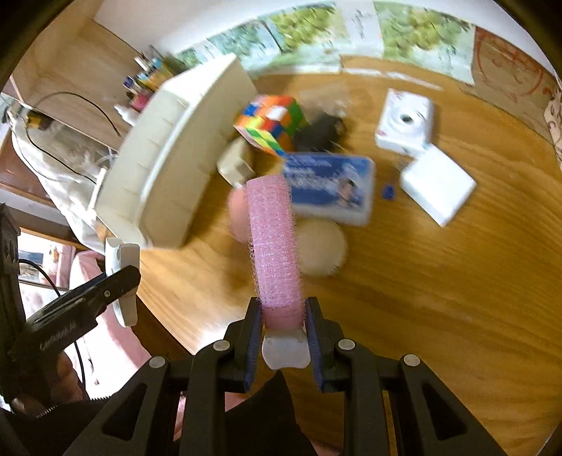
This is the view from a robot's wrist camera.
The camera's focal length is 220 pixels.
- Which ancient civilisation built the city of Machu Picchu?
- Machu Picchu was built by the Inca.
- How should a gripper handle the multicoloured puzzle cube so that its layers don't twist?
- Grip opposite faces evenly and gently.
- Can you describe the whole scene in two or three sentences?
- A wide-angle view looks down on a wooden table holding a mix of small objects, including boxes and a colourful cube. Black grippers reach in from the bottom and the left, and a pale open container stands at the upper left. Green patterned sheets line the far edge of the table.
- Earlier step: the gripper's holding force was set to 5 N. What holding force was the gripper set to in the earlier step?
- The gripper's holding force was set to 5 N.
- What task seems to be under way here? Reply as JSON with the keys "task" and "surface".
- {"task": "picking up and sorting small items", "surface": "wooden table"}
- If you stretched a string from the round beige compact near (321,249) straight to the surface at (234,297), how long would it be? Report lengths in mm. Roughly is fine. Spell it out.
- One hundred fifteen millimetres.
